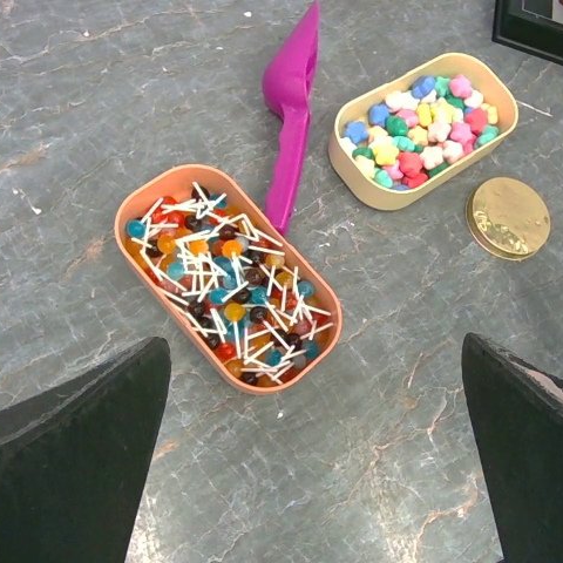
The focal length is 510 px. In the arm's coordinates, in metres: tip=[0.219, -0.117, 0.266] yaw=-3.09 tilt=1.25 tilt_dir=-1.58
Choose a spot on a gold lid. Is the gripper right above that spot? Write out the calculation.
Gold lid: at (507, 208)
Going straight down, the gripper lands at: (255, 424)
Offset right in the image ≈ 0.231 m
Offset up in the image ≈ 0.202 m
Image right, in the arm's axes = (cos(yaw), sin(yaw)) = (cos(-3.09), sin(-3.09)) = (-0.999, -0.052)
Image up, in the arm's axes = (-sin(yaw), cos(yaw)) = (0.052, -0.999)
Move = offset right × image right + offset up × image up = 0.231 × (-0.999, -0.052) + 0.202 × (0.052, -0.999) = (-0.220, -0.214) m
Goal = tip + move = (0.219, -0.117) + (-0.220, -0.214) = (-0.001, -0.331) m
Distance to move = √((-0.220)² + (-0.214)²) = 0.307 m
Lined up (within 0.02 m)? 0.307 ≥ 0.02, so no
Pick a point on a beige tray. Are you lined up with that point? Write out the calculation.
Beige tray: at (455, 63)
Going straight down, the gripper lands at: (255, 424)
Offset right in the image ≈ 0.182 m
Offset up in the image ≈ 0.346 m
Image right, in the arm's axes = (cos(yaw), sin(yaw)) = (cos(-3.09), sin(-3.09)) = (-0.999, -0.052)
Image up, in the arm's axes = (-sin(yaw), cos(yaw)) = (0.052, -0.999)
Move = offset right × image right + offset up × image up = 0.182 × (-0.999, -0.052) + 0.346 × (0.052, -0.999) = (-0.164, -0.355) m
Goal = tip + move = (0.219, -0.117) + (-0.164, -0.355) = (0.055, -0.472) m
Distance to move = √((-0.164)² + (-0.355)²) = 0.391 m
Lined up (within 0.02 m)? 0.391 ≥ 0.02, so no
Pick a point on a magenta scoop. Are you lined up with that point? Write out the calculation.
Magenta scoop: at (289, 73)
Going straight down, the gripper lands at: (255, 424)
Offset right in the image ≈ 0.013 m
Offset up in the image ≈ 0.287 m
Image right, in the arm's axes = (cos(yaw), sin(yaw)) = (cos(-3.09), sin(-3.09)) = (-0.999, -0.052)
Image up, in the arm's axes = (-sin(yaw), cos(yaw)) = (0.052, -0.999)
Move = offset right × image right + offset up × image up = 0.013 × (-0.999, -0.052) + 0.287 × (0.052, -0.999) = (0.002, -0.287) m
Goal = tip + move = (0.219, -0.117) + (0.002, -0.287) = (0.221, -0.404) m
Distance to move = √(0.002² + (-0.287)²) = 0.287 m
Lined up (within 0.02 m)? 0.287 ≥ 0.02, so no
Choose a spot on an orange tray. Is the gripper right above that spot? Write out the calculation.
Orange tray: at (171, 184)
Going straight down, the gripper lands at: (255, 424)
Offset right in the image ≈ -0.077 m
Offset up in the image ≈ 0.183 m
Image right, in the arm's axes = (cos(yaw), sin(yaw)) = (cos(-3.09), sin(-3.09)) = (-0.999, -0.052)
Image up, in the arm's axes = (-sin(yaw), cos(yaw)) = (0.052, -0.999)
Move = offset right × image right + offset up × image up = -0.077 × (-0.999, -0.052) + 0.183 × (0.052, -0.999) = (0.086, -0.179) m
Goal = tip + move = (0.219, -0.117) + (0.086, -0.179) = (0.305, -0.296) m
Distance to move = √(0.086² + (-0.179)²) = 0.199 m
Lined up (within 0.02 m)? 0.199 ≥ 0.02, so no
